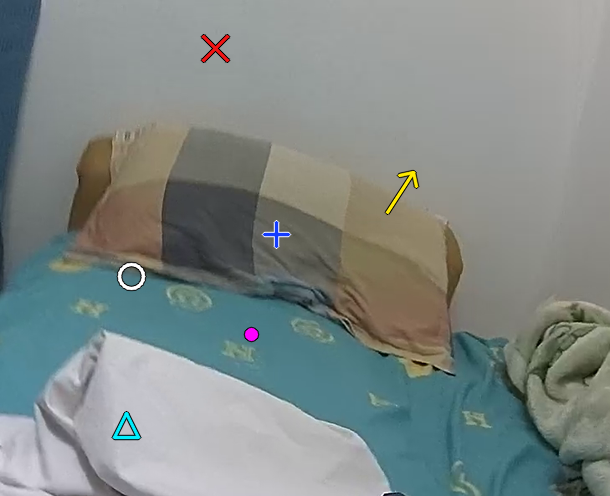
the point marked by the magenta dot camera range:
0.867 metres
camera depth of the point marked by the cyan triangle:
0.352 metres
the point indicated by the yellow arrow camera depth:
1.425 metres
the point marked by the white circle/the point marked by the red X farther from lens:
the point marked by the red X
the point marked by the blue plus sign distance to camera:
1.121 metres
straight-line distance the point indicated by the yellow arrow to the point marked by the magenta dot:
0.711 metres
